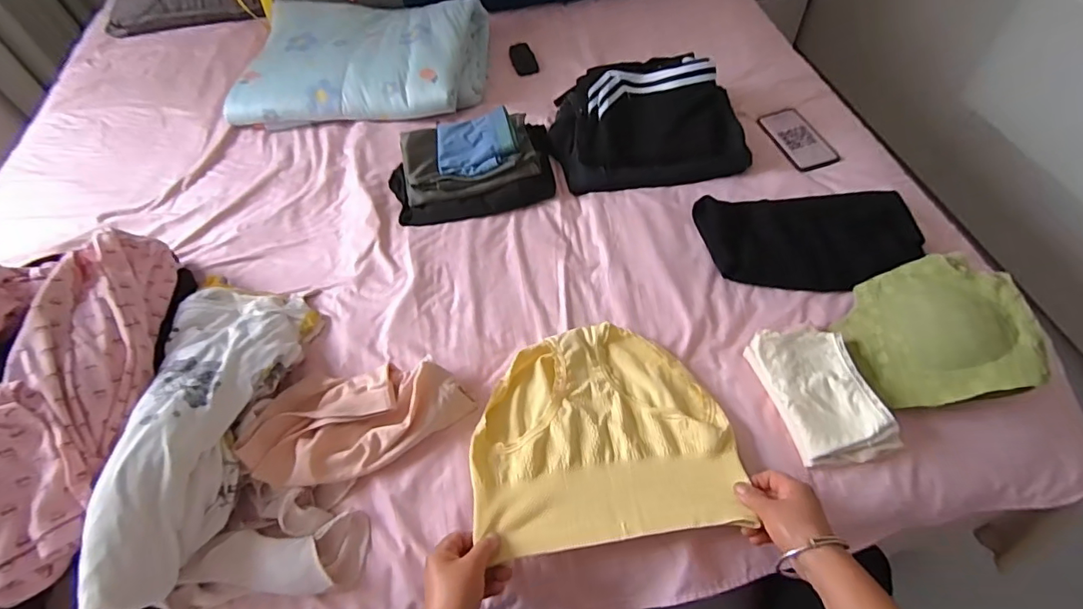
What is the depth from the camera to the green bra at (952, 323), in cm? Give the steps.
Edge pixels: (830, 328), (1042, 330)
True size parallel to the image plane ≈ 26.7 cm
Size in the image = √((1042 − 830)² + (330 − 328)²) = 212 px
Focal length ≈ 500 px
Depth = focal length × true size ÷ size in the image = 500 × 26.7 ÷ 212 = 63.0 cm
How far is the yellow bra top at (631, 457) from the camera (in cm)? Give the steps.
Edge pixels: (468, 455), (740, 457)
True size parallel to the image plane ≈ 33.9 cm
Size in the image = √((740 − 468)² + (457 − 455)²) = 272 px
Depth = focal length × true size ÷ size in the image = 500 × 33.9 ÷ 272 = 62.3 cm
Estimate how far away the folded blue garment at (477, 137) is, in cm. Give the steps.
Edge pixels: (437, 158), (515, 134)
True size parallel to the image plane ≈ 14.6 cm
Size in the image = √((515 − 437)² + (158 − 134)²) = 82 px
Depth = focal length × true size ÷ size in the image = 500 × 14.6 ÷ 82 = 89.0 cm
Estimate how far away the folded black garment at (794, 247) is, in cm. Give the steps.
Edge pixels: (705, 245), (925, 239)
True size parallel to the image plane ≈ 33.7 cm
Size in the image = √((925 − 705)² + (245 − 239)²) = 220 px
Depth = focal length × true size ÷ size in the image = 500 × 33.7 ÷ 220 = 76.6 cm
